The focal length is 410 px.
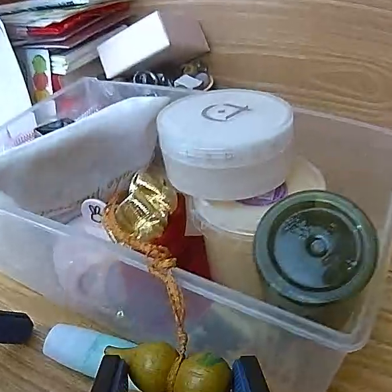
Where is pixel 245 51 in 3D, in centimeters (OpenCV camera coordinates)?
(4.7, -13.8, 36.8)

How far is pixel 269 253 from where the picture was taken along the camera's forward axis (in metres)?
0.128

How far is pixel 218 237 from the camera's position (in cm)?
18.2

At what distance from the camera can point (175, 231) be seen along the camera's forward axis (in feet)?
0.675

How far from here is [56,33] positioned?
310 millimetres

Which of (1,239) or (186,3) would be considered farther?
(186,3)

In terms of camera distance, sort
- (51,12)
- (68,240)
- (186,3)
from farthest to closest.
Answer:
(186,3) > (51,12) > (68,240)

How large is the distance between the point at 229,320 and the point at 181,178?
2.83 inches

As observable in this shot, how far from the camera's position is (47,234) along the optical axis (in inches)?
6.92

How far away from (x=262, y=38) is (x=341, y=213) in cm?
27.1

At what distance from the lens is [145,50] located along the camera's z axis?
0.328 metres

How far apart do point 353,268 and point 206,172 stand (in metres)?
0.080

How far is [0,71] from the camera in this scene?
33.0cm

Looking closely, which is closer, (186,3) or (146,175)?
(146,175)

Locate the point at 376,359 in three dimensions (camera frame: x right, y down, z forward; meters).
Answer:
(0.096, 0.081, 0.186)

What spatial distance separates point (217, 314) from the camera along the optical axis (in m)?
0.145

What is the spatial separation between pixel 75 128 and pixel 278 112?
3.97 inches

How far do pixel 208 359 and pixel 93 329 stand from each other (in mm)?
124

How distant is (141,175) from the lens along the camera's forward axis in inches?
8.48

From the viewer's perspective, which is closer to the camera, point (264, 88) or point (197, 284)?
point (197, 284)

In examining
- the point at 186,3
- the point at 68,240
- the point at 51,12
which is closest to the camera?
the point at 68,240

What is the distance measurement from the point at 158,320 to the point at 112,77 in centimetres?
25.0

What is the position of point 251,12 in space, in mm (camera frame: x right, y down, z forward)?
(51, -169, 345)
